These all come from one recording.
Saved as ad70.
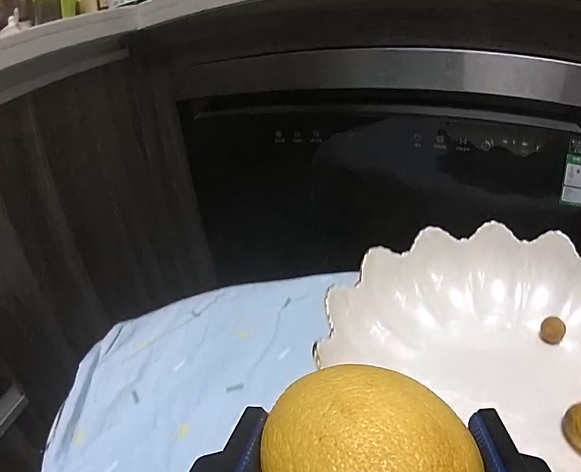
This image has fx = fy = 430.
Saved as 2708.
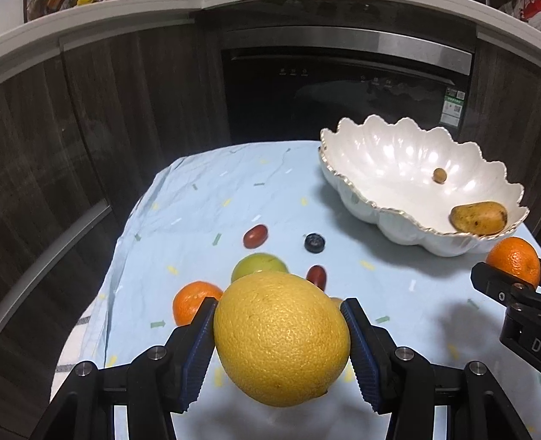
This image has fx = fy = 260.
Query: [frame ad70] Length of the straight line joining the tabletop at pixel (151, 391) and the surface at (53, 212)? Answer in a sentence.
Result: The distance from the tabletop at pixel (151, 391) to the surface at (53, 212) is 11.9 in.
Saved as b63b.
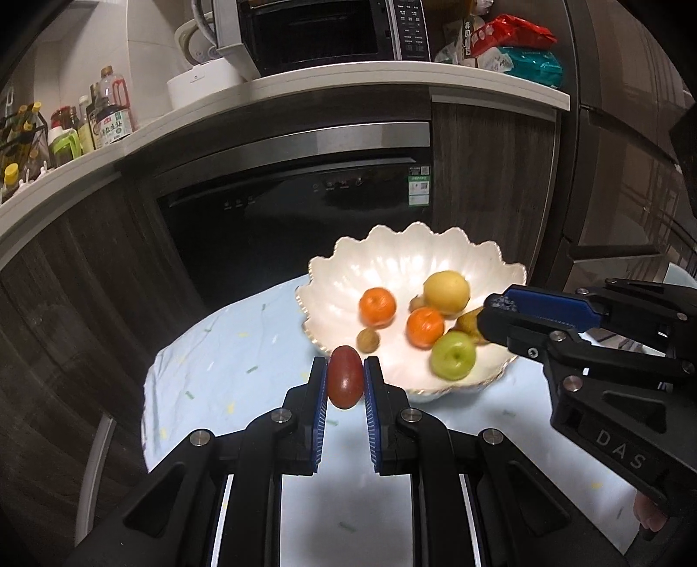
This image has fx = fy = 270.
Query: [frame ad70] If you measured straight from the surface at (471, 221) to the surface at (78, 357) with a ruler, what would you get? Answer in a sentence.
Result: The actual distance between the surface at (471, 221) and the surface at (78, 357) is close to 22.4 in.
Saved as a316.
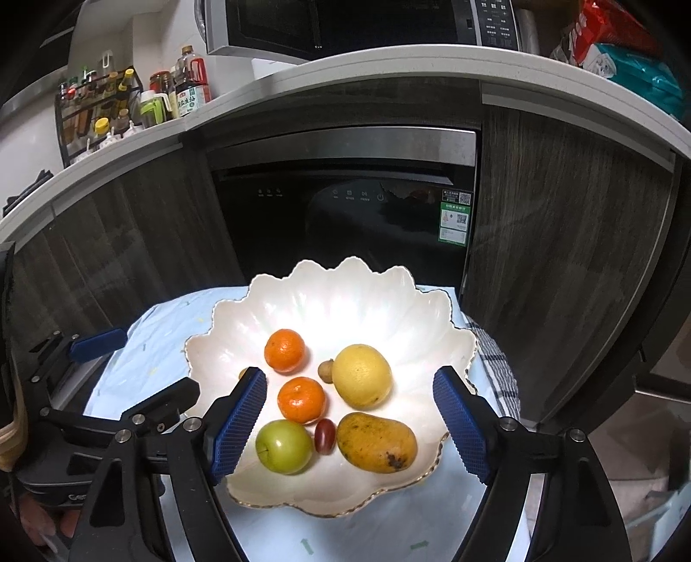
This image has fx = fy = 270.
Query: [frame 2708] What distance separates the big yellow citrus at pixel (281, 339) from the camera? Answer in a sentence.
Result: The big yellow citrus at pixel (281, 339) is at a depth of 3.1 in.
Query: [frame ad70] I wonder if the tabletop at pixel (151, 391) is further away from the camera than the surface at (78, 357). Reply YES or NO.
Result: NO
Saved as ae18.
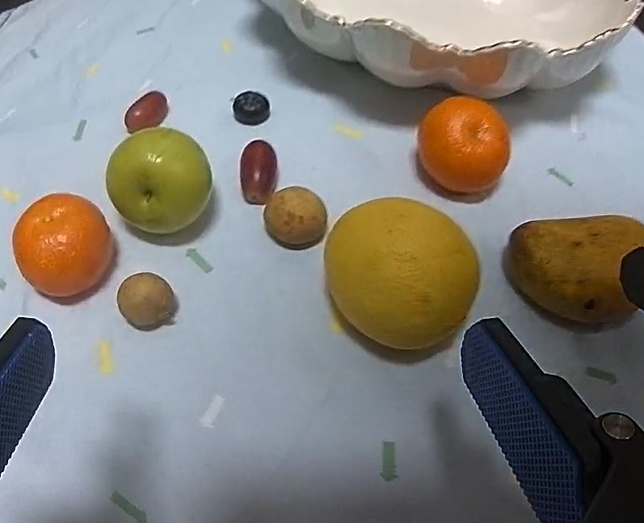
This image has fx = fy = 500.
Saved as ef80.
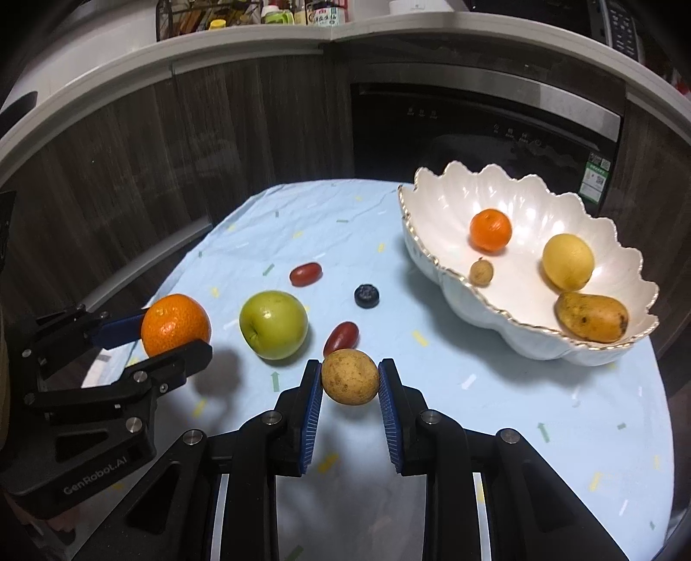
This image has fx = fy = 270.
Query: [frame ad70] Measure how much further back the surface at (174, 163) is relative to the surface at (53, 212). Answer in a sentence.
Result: The distance from the camera to the surface at (174, 163) exceeds that to the surface at (53, 212) by 6.9 in.
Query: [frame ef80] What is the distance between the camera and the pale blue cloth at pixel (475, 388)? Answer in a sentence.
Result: The z-distance from the camera to the pale blue cloth at pixel (475, 388) is 6.4 in.
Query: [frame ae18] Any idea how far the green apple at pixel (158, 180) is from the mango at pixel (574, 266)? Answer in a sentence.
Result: The green apple at pixel (158, 180) and the mango at pixel (574, 266) are 6.9 in apart.
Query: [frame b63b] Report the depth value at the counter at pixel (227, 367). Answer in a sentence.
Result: From the lens, the counter at pixel (227, 367) is about 12.2 in away.
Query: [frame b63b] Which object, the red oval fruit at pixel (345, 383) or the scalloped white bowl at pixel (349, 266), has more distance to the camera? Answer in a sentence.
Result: Between the scalloped white bowl at pixel (349, 266) and the red oval fruit at pixel (345, 383), the one that lies farther from the camera is the scalloped white bowl.
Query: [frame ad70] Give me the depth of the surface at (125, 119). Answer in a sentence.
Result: The estimated depth of the surface at (125, 119) from the camera is 23.6 in.
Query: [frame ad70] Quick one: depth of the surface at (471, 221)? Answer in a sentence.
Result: The surface at (471, 221) appears at a camera distance of 20.2 in.
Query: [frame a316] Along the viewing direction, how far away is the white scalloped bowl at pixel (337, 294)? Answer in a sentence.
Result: The white scalloped bowl at pixel (337, 294) lies at roughly 13.0 in from the camera.
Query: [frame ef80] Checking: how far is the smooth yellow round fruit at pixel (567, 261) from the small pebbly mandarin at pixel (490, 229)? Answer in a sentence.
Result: The straight-line distance between the smooth yellow round fruit at pixel (567, 261) and the small pebbly mandarin at pixel (490, 229) is 3.4 in.
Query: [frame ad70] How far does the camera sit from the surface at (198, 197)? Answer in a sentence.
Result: Seen from the camera, the surface at (198, 197) lies at a depth of 27.6 in.
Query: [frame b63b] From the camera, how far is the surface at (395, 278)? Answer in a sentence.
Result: The surface at (395, 278) is at a depth of 15.5 in.
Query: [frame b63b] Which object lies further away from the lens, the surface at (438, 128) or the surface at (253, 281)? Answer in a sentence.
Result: In terms of distance to the camera, between the surface at (438, 128) and the surface at (253, 281) the larger belongs to the surface at (253, 281).
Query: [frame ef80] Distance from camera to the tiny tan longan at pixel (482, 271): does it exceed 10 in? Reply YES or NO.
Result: NO
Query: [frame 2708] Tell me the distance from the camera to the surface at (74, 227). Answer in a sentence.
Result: The surface at (74, 227) lies at roughly 16.0 in from the camera.
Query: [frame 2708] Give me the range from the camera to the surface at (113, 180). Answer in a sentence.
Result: From where the picture was taken, the surface at (113, 180) is about 18.5 in away.
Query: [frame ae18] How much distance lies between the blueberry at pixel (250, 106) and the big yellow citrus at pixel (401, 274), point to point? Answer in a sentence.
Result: The distance from the blueberry at pixel (250, 106) to the big yellow citrus at pixel (401, 274) is 5.9 in.
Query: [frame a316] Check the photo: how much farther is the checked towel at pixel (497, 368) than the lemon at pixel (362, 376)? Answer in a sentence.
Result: Measured from the camera, the checked towel at pixel (497, 368) sits behind the lemon at pixel (362, 376) by 1.8 in.
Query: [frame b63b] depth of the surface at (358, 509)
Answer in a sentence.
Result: The surface at (358, 509) appears at a camera distance of 7.0 in.
